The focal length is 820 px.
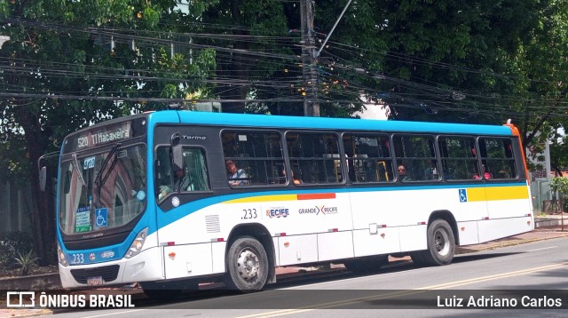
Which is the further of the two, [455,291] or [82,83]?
[82,83]

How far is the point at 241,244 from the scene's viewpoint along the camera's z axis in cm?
1589

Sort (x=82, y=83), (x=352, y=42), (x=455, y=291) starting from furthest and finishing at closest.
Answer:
(x=352, y=42) → (x=82, y=83) → (x=455, y=291)

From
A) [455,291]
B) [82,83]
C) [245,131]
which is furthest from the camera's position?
[82,83]

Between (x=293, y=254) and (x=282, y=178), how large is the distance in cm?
156

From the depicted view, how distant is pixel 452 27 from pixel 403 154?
1279cm

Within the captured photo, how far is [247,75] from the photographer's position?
2791 cm

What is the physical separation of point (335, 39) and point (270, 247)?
1374 cm

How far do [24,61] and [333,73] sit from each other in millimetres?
11643

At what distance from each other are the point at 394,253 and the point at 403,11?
13.8 m

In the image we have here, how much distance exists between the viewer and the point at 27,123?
21.4 meters

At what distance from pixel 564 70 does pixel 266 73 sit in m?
17.7

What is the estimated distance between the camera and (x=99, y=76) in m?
20.5

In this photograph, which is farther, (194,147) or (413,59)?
(413,59)

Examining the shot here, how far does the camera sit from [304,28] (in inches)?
933

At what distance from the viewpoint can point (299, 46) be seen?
90.6ft

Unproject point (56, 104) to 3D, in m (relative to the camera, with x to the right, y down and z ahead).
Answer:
(-5.85, -1.40, 21.19)

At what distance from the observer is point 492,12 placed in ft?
106

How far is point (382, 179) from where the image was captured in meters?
19.2

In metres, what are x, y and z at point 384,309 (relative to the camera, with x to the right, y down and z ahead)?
(1.46, 2.18, 11.96)

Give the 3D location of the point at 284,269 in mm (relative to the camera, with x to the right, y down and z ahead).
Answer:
(12, 3049, 22750)

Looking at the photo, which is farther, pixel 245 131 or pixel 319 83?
pixel 319 83

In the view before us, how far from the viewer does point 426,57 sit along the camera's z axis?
3150cm
